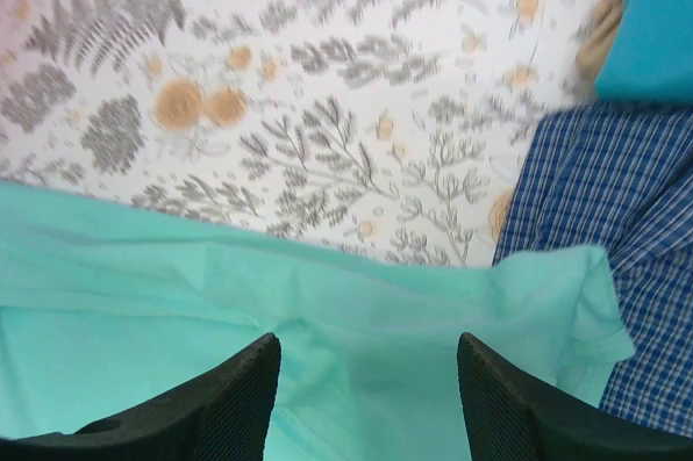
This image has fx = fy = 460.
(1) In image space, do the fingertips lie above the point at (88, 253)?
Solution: no
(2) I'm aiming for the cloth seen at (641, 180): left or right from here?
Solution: right
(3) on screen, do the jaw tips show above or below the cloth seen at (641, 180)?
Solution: below
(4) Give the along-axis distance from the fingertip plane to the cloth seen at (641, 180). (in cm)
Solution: 5.3 centimetres
